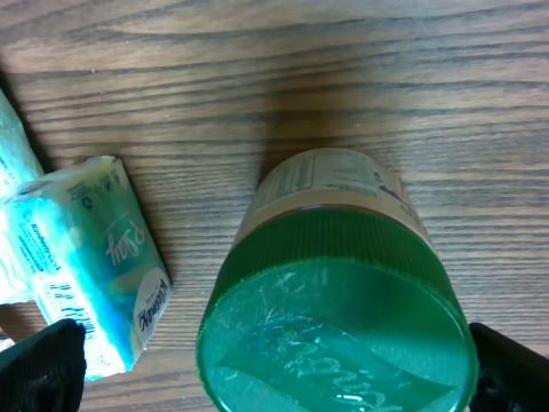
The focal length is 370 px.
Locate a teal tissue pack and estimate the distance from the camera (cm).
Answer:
[90,275], 13.1 cm

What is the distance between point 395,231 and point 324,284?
0.026 metres

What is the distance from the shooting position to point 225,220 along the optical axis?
0.169 m

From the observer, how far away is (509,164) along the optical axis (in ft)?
0.471

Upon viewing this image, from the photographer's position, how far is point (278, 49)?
0.450 feet

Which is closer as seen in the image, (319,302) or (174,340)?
(319,302)

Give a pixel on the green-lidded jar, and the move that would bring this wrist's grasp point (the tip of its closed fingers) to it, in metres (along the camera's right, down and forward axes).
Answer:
(335, 321), offset (0.012, -0.009, -0.014)

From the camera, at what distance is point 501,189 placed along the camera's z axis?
0.148 m

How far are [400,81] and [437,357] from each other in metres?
0.097

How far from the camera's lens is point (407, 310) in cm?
7.8

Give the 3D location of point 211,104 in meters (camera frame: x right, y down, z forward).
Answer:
(-0.025, -0.040, 0.149)

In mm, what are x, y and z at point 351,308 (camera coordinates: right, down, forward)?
(17, 22, 79)

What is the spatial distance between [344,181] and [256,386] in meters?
0.062

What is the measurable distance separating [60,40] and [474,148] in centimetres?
16.8

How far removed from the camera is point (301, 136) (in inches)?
5.89

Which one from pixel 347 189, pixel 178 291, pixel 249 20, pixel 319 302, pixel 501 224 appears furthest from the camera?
pixel 178 291

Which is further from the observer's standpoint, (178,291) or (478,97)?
(178,291)

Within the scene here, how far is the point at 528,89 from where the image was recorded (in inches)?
5.20

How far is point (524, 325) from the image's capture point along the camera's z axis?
17.3 cm
